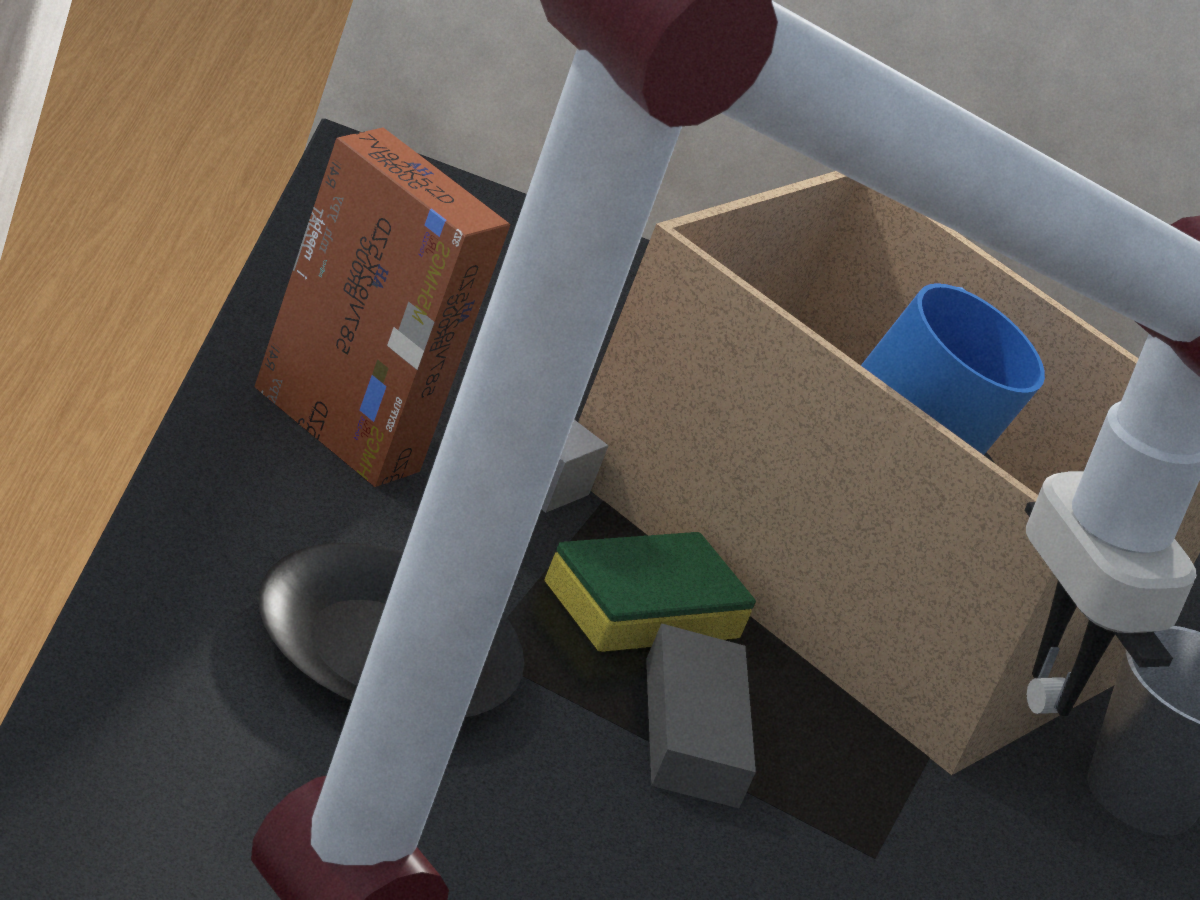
### How far off is the block at [699, 716] from whoever took this picture?
Approx. 175 cm.

### What is the true 3D distance from the block at [699, 716] to pixel [102, 173]?
Approx. 198 cm.

### Could you estimate how far pixel [99, 500] is from the camera?
Approx. 310 cm.

### Work out how far the cap at [1044, 694] is from the camera's viewpoint.
Approx. 169 cm.

### Guess how far the sponge at [648, 589] is from the lens.
Approx. 183 cm.

